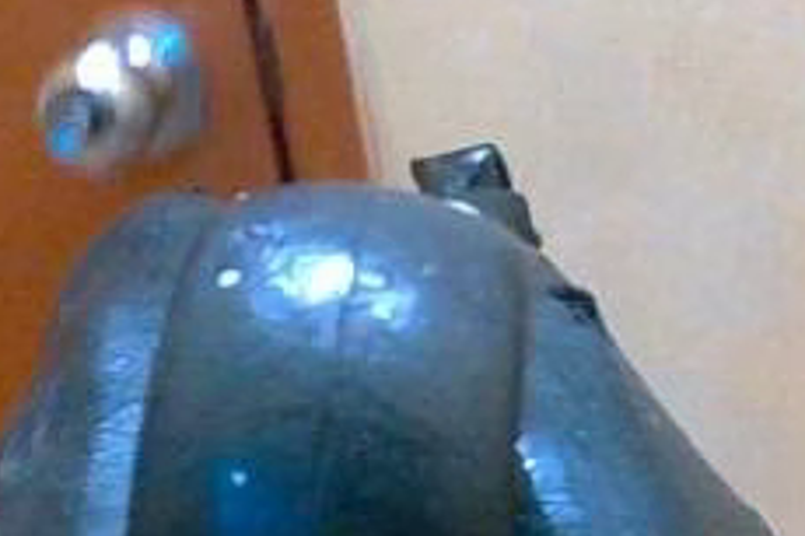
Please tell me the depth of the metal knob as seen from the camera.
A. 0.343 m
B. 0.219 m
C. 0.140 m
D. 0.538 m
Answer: D
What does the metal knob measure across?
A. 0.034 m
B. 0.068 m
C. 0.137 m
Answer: B
